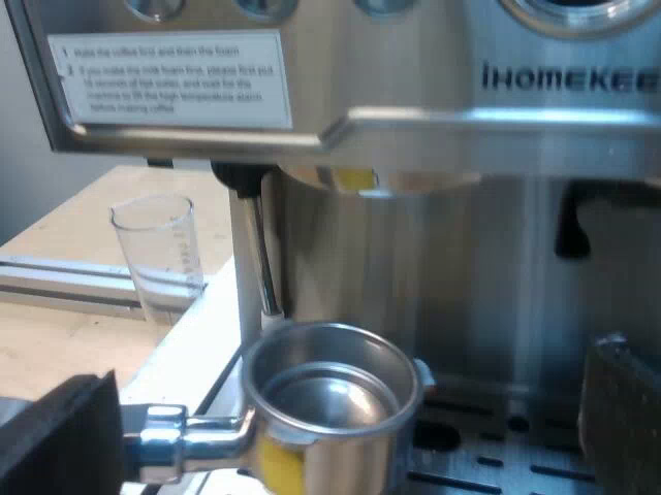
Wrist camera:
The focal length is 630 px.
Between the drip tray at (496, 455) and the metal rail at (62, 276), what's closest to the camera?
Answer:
The drip tray is closer.
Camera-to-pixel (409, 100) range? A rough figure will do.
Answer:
Depth: 0.16 m.
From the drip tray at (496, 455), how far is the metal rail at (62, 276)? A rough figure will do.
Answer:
Straight line: 0.38 m.
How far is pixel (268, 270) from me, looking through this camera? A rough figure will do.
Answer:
0.33 m from the camera.
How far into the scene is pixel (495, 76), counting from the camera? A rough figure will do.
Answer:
Maybe 0.15 m.
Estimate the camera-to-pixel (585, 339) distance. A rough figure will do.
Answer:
I'd estimate 0.31 m.
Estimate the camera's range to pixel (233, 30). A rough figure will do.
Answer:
0.17 m.
